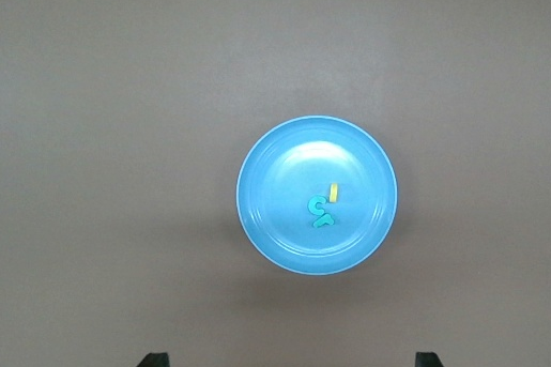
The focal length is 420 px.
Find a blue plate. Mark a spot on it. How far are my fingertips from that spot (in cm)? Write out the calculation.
Where the fingertips would meet: pixel (293, 361), depth ≈ 16.4 cm
Blue plate: pixel (318, 186), depth ≈ 52.6 cm
Forward = object depth − fingertip depth = 52.6 − 16.4 = 36.2 cm
Right of the fingertips ≈ 0.8 cm
Down from the fingertips ≈ -8.5 cm
Distance = √(forward² + right² + down²) = √(36.2² + 0.8² + (-8.5)²) = 37.2 cm
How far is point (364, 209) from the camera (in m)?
0.531
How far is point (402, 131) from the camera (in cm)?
52.3
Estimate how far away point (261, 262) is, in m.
0.543
